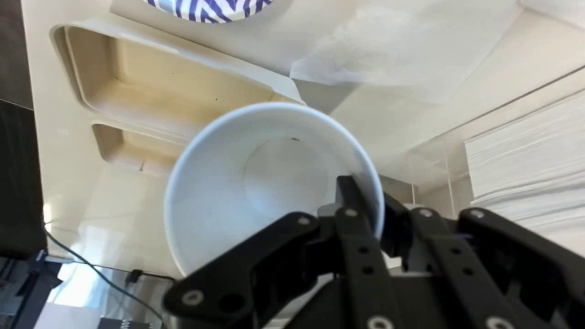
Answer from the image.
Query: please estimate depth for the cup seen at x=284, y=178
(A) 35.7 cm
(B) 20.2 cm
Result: B
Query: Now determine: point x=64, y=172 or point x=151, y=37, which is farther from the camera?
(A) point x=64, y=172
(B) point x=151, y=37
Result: A
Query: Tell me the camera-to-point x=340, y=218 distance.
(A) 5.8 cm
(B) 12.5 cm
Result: B
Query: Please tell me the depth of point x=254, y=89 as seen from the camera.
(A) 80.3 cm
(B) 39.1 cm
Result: B
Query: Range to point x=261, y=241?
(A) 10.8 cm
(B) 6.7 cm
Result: A
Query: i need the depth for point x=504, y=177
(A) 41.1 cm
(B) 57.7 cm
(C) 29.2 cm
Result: A
